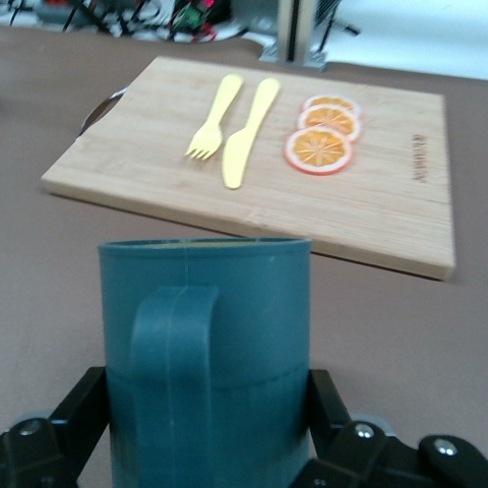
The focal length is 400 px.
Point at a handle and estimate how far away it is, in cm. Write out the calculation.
Pixel: (170, 346)
Edges: (134, 386), (210, 388)
Span in the image = sqrt((210 - 134)**2 + (388 - 386)**2) = 76 px
Real span ~ 1.9 cm
Depth = focal length * real span / span in the image = 400 * 1.9 / 76 = 10.0 cm
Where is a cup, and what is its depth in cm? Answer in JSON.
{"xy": [205, 315], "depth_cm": 10.3}
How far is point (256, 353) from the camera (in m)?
0.118
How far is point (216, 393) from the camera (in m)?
0.115
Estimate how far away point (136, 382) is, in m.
0.098
